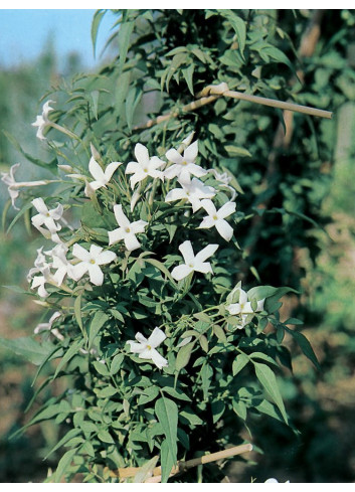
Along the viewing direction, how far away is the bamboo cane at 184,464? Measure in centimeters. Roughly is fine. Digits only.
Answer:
64
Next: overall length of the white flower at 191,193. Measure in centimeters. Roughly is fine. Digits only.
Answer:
3
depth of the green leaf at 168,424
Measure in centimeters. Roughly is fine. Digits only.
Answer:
58
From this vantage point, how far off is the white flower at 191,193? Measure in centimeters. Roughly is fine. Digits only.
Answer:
59
